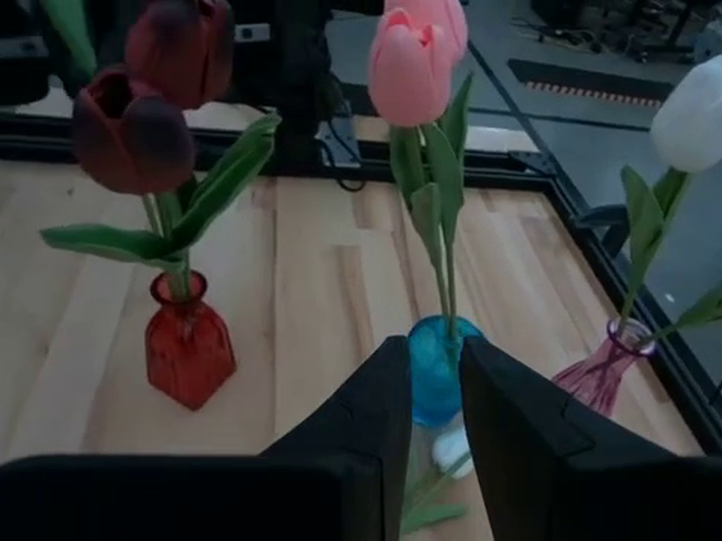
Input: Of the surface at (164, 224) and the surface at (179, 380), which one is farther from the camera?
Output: The surface at (179, 380), by depth.
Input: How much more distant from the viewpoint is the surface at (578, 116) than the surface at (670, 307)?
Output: Looks like 110.7 cm.
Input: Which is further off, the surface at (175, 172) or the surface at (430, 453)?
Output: The surface at (430, 453), I'd say.
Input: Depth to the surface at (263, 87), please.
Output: 56.9 cm.
